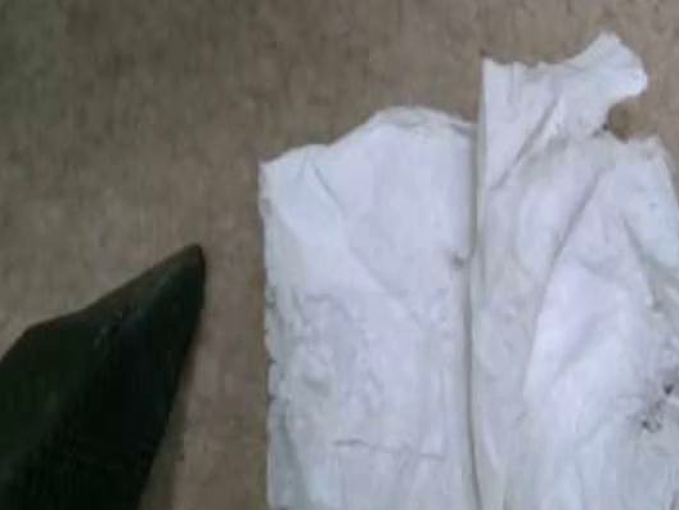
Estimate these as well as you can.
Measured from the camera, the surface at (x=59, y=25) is 15.2 centimeters away.
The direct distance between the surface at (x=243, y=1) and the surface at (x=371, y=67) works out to 3.3 centimeters.
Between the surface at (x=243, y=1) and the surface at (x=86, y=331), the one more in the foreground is the surface at (x=86, y=331).
